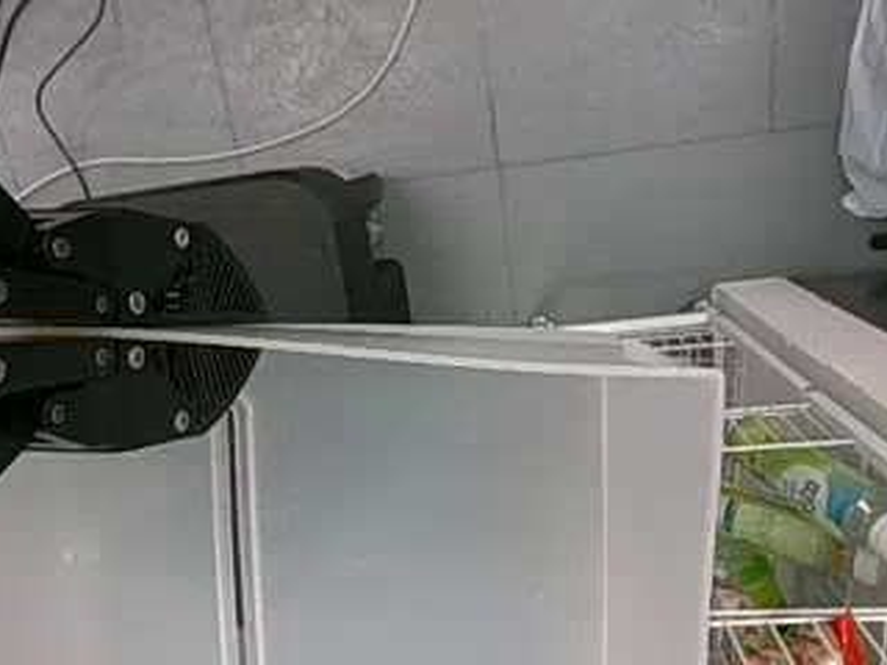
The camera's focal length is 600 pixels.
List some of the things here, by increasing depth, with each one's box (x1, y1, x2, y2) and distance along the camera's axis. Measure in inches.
1. green plastic bottle: [718, 488, 884, 585]; 21.4 in
2. white wire shelf: [723, 405, 857, 454]; 22.6 in

